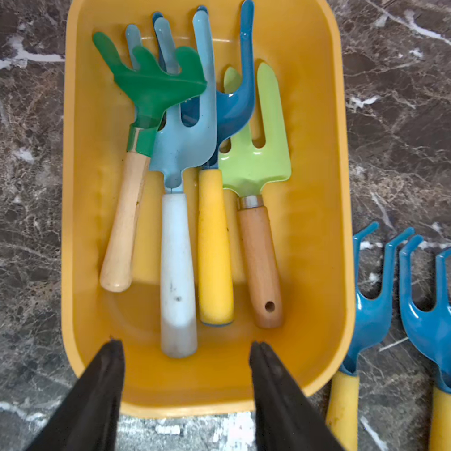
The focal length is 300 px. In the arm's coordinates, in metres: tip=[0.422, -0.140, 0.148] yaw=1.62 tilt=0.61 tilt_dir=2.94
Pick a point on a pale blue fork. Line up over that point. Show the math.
Pale blue fork: at (184, 129)
Going straight down, the gripper lands at: (160, 288)
Error right in the image: about 0.015 m
Error up in the image: about 0.103 m
Image right, in the arm's axes = (cos(yaw), sin(yaw)) = (cos(1.62), sin(1.62)) = (-0.049, 0.999)
Image up, in the arm's axes = (-sin(yaw), cos(yaw)) = (-0.999, -0.049)
Move = error right * image right + error up * image up = 0.015 * (-0.049, 0.999) + 0.103 * (-0.999, -0.049) = (-0.104, 0.010) m
Goal = tip + move = (0.422, -0.140) + (-0.104, 0.010) = (0.318, -0.130) m
Length of the move = sqrt((-0.104)^2 + 0.010^2) = 0.104 m
Lined up to begin with (within 0.02 m)? 0.104 >= 0.02, so no
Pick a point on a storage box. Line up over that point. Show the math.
Storage box: at (319, 223)
Going straight down, the gripper lands at: (160, 288)
Error right in the image: about 0.101 m
Error up in the image: about 0.041 m
Image right, in the arm's axes = (cos(yaw), sin(yaw)) = (cos(1.62), sin(1.62)) = (-0.049, 0.999)
Image up, in the arm's axes = (-sin(yaw), cos(yaw)) = (-0.999, -0.049)
Move = error right * image right + error up * image up = 0.101 * (-0.049, 0.999) + 0.041 * (-0.999, -0.049) = (-0.046, 0.099) m
Goal = tip + move = (0.422, -0.140) + (-0.046, 0.099) = (0.376, -0.041) m
Length of the move = sqrt((-0.046)^2 + 0.099^2) = 0.109 m
Lined up to begin with (within 0.02 m)? 0.109 >= 0.02, so no
